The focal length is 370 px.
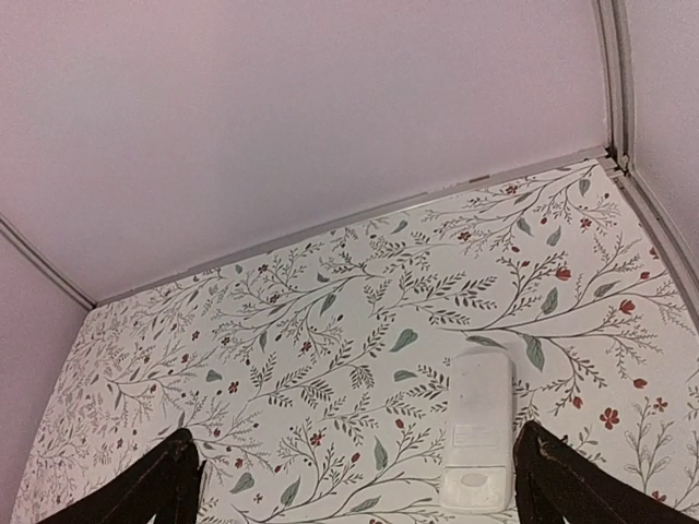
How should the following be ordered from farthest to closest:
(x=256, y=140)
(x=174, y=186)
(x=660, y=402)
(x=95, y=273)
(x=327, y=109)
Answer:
(x=95, y=273), (x=174, y=186), (x=256, y=140), (x=327, y=109), (x=660, y=402)

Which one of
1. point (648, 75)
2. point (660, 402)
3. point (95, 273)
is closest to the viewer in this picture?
point (660, 402)

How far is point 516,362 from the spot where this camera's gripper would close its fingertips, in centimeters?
25.0

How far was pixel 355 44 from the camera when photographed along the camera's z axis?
0.375 meters

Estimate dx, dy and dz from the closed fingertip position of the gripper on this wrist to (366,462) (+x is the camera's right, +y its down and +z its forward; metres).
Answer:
(0.012, 0.125, 0.201)

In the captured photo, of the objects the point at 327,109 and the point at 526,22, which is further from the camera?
the point at 327,109

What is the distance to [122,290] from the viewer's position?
0.776 m

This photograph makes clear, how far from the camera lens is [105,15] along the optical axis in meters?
0.337

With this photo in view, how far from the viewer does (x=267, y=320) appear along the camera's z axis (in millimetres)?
474

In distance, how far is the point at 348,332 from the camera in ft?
1.318

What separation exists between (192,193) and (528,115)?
504 millimetres

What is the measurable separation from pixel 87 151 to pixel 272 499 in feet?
1.905

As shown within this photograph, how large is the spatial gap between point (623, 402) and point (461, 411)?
0.136m

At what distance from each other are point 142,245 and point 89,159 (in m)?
0.204

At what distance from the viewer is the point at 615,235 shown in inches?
12.66

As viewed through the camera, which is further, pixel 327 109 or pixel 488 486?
pixel 327 109

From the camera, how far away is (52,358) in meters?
0.701

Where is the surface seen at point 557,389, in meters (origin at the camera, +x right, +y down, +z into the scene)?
(0.169, 0.106, 0.262)

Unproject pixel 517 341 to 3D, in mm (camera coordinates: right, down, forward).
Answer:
(149, 73, 308)

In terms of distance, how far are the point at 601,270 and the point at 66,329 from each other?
3.595ft

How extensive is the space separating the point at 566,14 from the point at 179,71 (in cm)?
47.6

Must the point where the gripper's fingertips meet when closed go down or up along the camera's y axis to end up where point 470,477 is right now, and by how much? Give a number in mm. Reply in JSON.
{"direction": "down", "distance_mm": 109}

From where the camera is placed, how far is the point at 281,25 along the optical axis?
36.2 cm

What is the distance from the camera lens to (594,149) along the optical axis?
1.382ft

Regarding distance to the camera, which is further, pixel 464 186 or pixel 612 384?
pixel 464 186

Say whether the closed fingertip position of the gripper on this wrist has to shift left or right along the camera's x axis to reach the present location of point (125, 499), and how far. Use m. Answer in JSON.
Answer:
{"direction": "left", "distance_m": 0.049}

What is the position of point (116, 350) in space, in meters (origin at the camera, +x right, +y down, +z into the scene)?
(-0.452, 0.175, 0.605)
